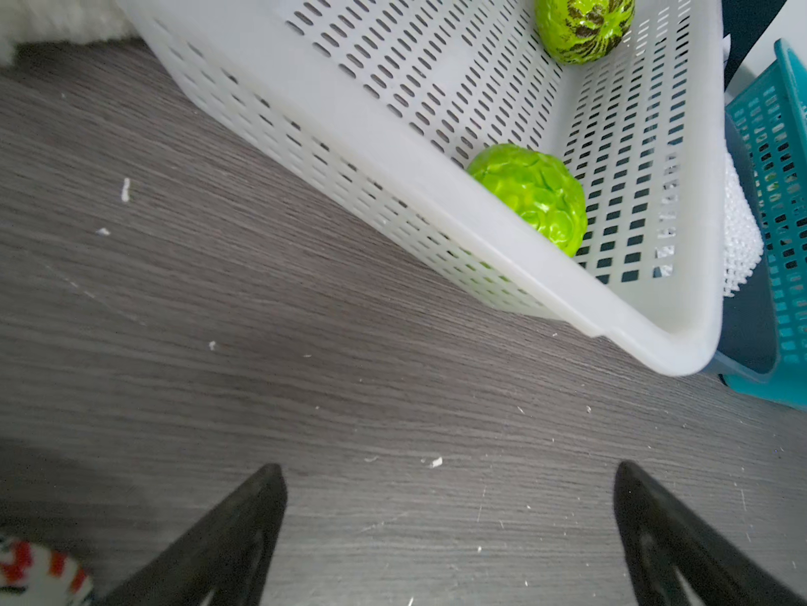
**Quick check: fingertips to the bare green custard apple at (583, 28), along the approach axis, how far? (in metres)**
0.248

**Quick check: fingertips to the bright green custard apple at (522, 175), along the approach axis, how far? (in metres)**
0.098

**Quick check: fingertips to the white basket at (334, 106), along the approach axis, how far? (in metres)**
0.019

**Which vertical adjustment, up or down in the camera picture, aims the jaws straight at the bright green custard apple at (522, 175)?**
up

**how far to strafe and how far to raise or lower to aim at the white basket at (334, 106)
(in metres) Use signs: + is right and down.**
[-0.023, -0.089]

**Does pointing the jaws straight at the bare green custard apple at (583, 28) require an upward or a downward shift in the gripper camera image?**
up

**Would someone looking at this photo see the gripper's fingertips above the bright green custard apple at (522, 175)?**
no

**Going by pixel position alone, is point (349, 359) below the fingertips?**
no

